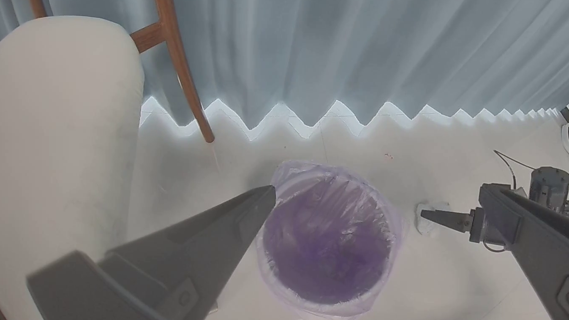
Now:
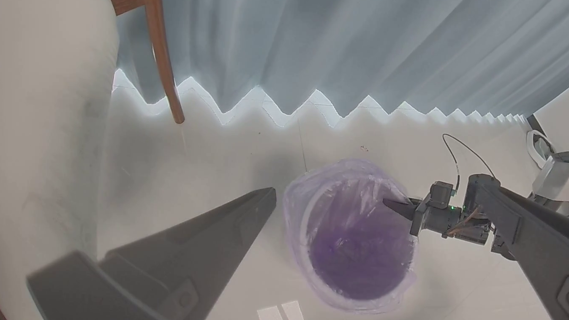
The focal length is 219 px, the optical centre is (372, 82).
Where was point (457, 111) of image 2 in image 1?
[484, 111]
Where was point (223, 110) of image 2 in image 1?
[249, 127]
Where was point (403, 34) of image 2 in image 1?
[412, 39]
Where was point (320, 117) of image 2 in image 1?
[343, 127]
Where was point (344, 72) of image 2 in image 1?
[362, 82]
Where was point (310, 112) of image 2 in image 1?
[333, 123]
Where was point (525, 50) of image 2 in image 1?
[546, 40]
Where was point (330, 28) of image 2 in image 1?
[337, 42]
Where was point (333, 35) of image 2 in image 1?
[342, 48]
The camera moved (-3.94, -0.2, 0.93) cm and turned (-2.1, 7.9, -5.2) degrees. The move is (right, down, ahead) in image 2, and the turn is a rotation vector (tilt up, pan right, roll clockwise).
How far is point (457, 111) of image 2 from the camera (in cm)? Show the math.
Same point in image 1: (484, 111)
Lens distortion: too large to triangulate
Depth ≈ 125.1 cm
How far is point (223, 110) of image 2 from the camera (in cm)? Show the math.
Same point in image 1: (249, 127)
Lens distortion: too large to triangulate
Depth ≈ 49.8 cm
